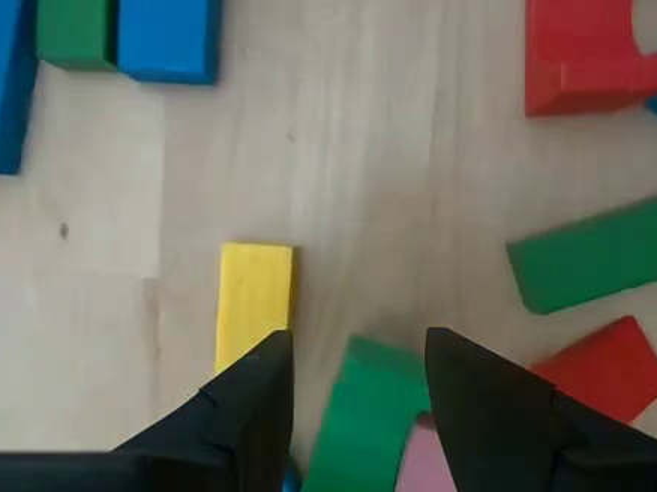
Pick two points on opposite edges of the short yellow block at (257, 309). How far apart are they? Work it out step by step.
Physical size: about 2.6 cm
Edges: (216, 307), (294, 311)
Size in pixels = sqrt((294 - 216)^2 + (311 - 307)^2) = 78 px
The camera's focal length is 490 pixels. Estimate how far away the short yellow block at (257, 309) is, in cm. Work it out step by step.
Distance from the camera = focal length * physical size / size in pixels = 490 * 2.6 / 78 = 16.3 cm
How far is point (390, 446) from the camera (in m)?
0.159
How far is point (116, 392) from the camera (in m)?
0.185
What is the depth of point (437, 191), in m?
0.168
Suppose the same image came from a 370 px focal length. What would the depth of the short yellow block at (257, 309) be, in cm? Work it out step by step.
Distance from the camera = focal length * physical size / size in pixels = 370 * 2.6 / 78 = 12.3 cm
